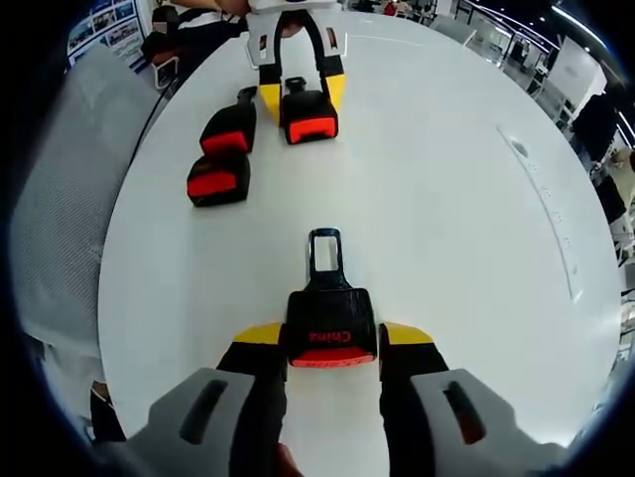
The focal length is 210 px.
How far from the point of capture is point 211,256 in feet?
0.492

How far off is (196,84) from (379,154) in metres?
0.402

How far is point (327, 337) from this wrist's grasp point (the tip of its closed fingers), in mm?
18

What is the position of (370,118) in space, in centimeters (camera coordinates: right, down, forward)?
(5.8, -14.8, 22.4)

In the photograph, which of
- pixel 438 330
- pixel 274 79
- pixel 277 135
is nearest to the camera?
pixel 438 330

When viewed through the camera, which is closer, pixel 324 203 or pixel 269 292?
pixel 269 292

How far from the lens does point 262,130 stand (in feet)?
0.683

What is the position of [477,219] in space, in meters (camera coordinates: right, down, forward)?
(0.159, -0.021, 0.173)

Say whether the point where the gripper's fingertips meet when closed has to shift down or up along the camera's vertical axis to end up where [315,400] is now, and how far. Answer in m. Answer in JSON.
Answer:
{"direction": "down", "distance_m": 0.049}

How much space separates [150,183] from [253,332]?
0.727ft

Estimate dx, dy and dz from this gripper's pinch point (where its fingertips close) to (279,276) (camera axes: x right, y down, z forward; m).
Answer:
(-0.035, -0.035, 0.021)

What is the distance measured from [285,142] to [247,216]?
3.58 inches

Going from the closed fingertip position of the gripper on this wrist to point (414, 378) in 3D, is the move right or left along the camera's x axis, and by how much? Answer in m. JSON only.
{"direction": "right", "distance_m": 0.029}

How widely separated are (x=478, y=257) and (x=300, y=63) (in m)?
0.418

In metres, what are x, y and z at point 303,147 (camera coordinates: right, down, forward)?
(-0.020, -0.092, 0.197)

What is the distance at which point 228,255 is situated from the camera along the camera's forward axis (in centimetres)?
15.1

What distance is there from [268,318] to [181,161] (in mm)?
201

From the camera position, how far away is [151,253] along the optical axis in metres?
0.148

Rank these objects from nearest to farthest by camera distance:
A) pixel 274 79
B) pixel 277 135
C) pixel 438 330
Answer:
pixel 438 330 < pixel 274 79 < pixel 277 135

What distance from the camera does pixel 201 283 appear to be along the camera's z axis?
0.463 ft

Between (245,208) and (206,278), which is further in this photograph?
(245,208)

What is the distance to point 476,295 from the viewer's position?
144 mm

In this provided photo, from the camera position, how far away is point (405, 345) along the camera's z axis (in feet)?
0.269

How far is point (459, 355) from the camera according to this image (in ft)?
0.408

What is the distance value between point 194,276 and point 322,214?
0.379ft

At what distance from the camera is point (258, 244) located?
0.509 ft

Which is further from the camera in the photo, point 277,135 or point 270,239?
point 277,135
